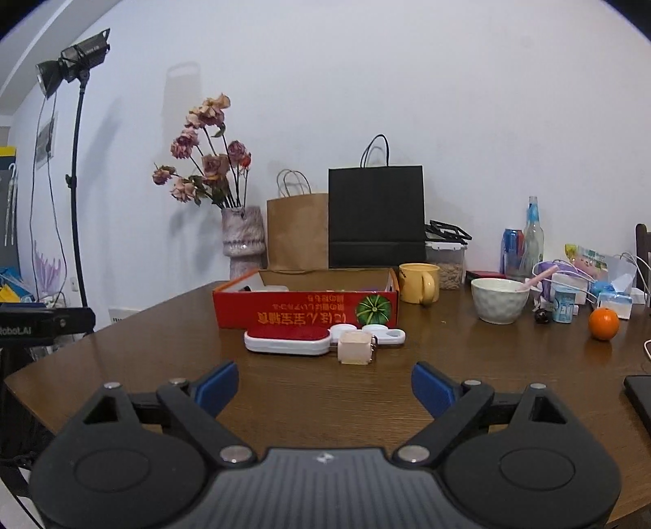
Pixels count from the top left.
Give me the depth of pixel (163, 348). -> 0.450 m.
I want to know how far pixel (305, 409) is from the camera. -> 0.297 m.
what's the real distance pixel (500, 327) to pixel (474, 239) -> 0.417 m.
